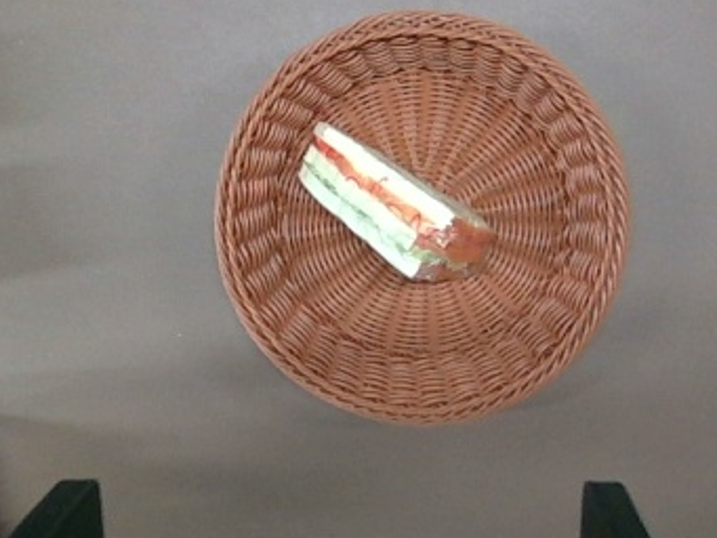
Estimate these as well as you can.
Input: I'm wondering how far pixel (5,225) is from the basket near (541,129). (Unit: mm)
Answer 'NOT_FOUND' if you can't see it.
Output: About 419 mm
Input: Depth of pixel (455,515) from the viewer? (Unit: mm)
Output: About 662 mm
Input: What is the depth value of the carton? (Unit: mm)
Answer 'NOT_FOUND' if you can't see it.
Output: NOT_FOUND
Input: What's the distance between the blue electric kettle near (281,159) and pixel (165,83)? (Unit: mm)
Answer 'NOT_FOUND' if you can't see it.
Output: NOT_FOUND
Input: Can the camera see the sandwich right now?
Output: Yes
